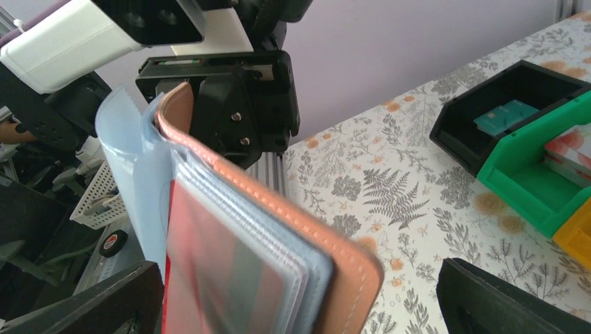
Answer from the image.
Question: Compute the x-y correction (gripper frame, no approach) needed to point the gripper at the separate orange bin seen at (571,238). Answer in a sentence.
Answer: Aligning the claw with the separate orange bin seen at (571,238) in the gripper's frame takes 29.5 cm right and 13.6 cm down.

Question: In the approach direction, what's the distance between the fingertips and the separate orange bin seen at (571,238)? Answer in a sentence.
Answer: The approach-axis offset between the TCP and the separate orange bin seen at (571,238) is 19.8 cm.

